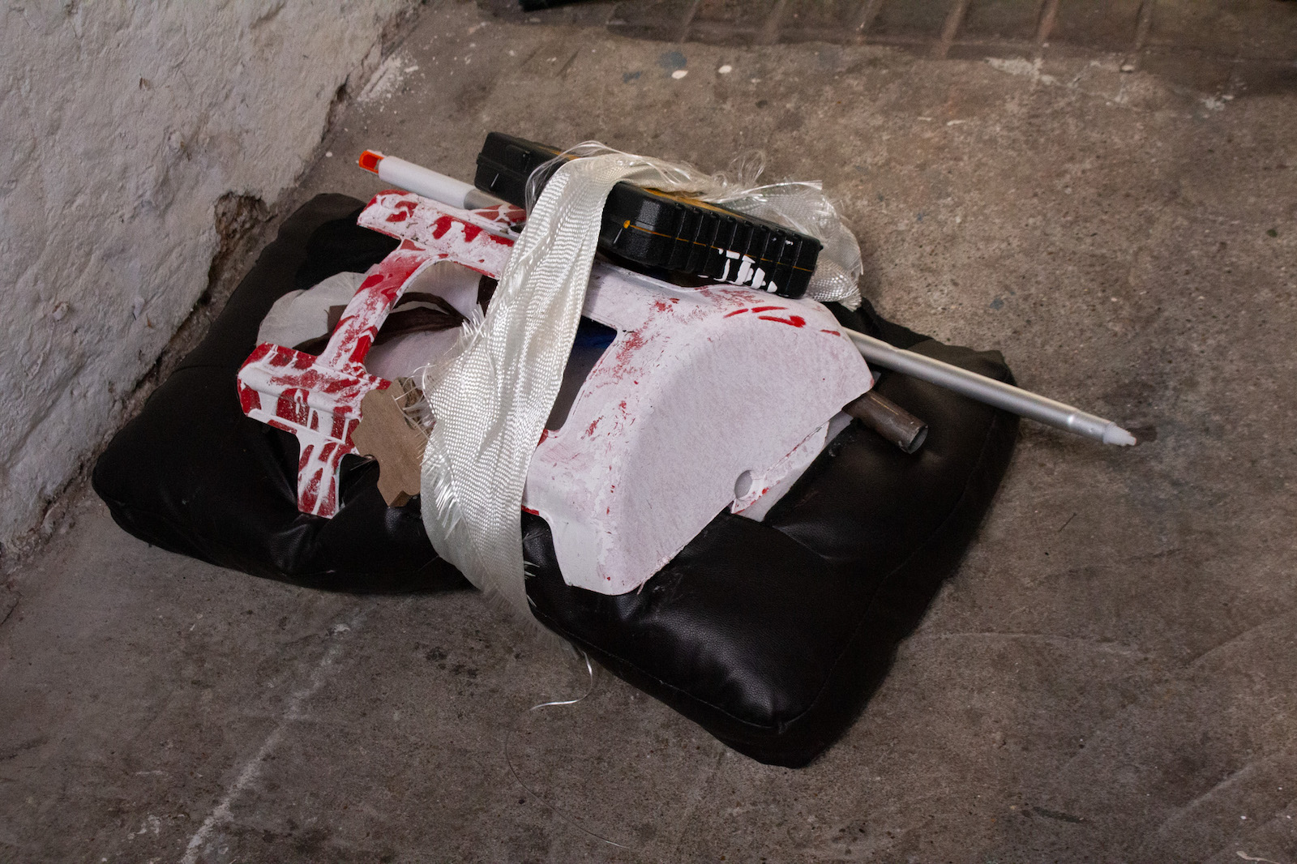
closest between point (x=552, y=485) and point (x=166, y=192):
point (x=552, y=485)
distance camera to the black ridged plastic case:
864 millimeters
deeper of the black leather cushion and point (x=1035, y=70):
point (x=1035, y=70)
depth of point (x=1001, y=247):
1073 millimeters
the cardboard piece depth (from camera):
883 millimeters
